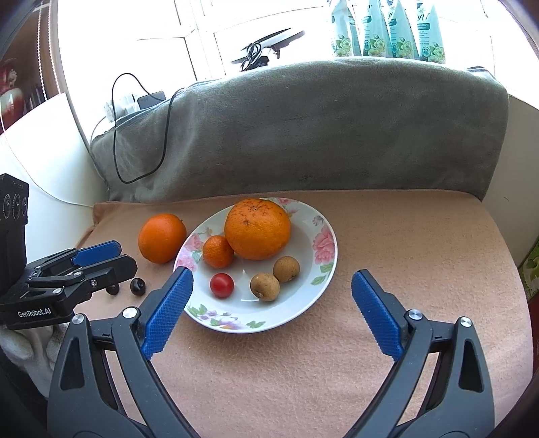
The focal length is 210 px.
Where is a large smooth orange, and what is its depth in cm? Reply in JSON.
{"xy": [257, 225], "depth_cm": 19.9}
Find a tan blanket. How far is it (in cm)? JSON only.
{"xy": [304, 377], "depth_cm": 12.6}
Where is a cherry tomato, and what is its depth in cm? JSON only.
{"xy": [221, 283], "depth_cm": 19.6}
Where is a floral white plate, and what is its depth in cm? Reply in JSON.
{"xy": [313, 242], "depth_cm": 21.5}
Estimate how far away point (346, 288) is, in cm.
18.2
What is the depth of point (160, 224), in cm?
25.1
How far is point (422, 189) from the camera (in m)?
0.240
